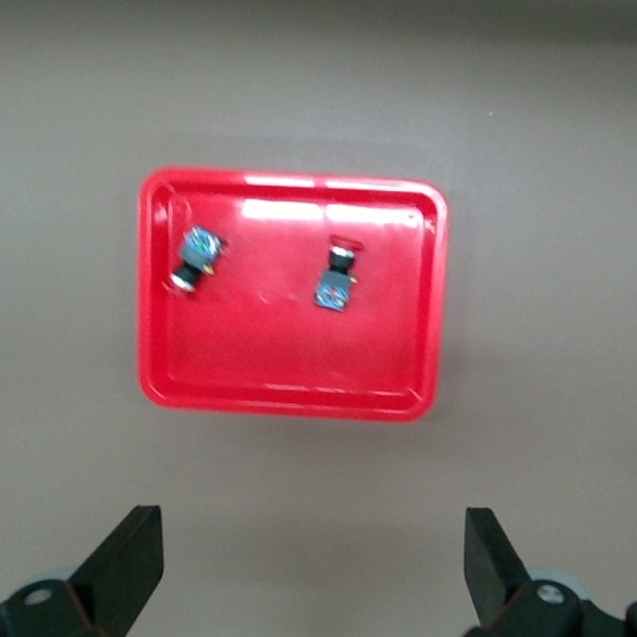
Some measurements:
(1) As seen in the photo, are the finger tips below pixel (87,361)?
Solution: Yes.
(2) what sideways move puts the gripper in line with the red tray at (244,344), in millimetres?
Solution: For the red tray at (244,344): 109 mm to the left.
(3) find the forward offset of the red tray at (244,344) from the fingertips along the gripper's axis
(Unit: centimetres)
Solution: Around 42.8 cm to go.
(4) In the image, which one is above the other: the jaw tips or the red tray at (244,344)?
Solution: The red tray at (244,344) appears above the jaw tips in the image.
